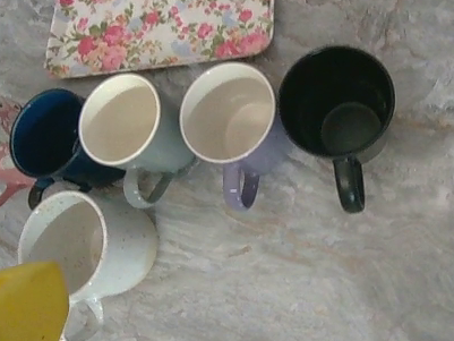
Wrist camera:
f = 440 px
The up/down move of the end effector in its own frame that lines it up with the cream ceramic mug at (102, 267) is 193 mm down.
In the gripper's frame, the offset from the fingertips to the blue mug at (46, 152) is 244 mm left, 163 mm down and 333 mm forward.
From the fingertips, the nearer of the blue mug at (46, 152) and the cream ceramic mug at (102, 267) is the cream ceramic mug.
